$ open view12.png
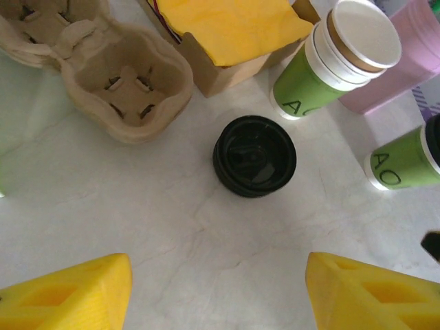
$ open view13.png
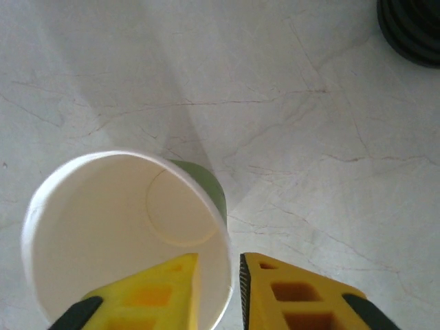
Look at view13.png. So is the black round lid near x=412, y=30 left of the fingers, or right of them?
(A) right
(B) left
(A) right
